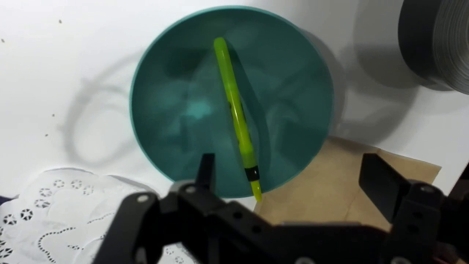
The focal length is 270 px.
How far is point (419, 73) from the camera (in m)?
0.279
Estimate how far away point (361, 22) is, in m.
0.263
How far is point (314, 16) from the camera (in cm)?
25.4
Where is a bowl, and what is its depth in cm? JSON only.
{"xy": [180, 105], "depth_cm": 27.2}
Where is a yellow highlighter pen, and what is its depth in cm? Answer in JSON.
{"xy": [246, 149], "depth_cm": 25.8}
